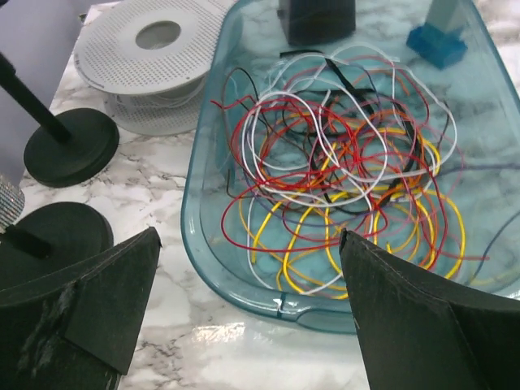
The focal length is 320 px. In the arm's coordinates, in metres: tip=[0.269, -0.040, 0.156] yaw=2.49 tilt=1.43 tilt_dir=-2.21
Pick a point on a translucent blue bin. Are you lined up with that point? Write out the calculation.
Translucent blue bin: pixel (472, 80)
Going straight down, the gripper lands at: (271, 308)
Gap right in the image: about 0.242 m
Gap up in the image: about 0.249 m
Image right, in the arm's axes = (cos(yaw), sin(yaw)) = (cos(2.49), sin(2.49)) = (-0.795, 0.606)
Image up, in the arm's axes = (-sin(yaw), cos(yaw)) = (-0.606, -0.795)
Move = gap right * image right + gap up * image up = 0.242 * (-0.795, 0.606) + 0.249 * (-0.606, -0.795) = (-0.343, -0.051) m
Target = tip + move = (0.269, -0.040) + (-0.343, -0.051) = (-0.074, -0.091) m
Length of the move = sqrt((-0.343)^2 + (-0.051)^2) = 0.347 m
Lined up (within 0.02 m)? 0.347 >= 0.02, so no
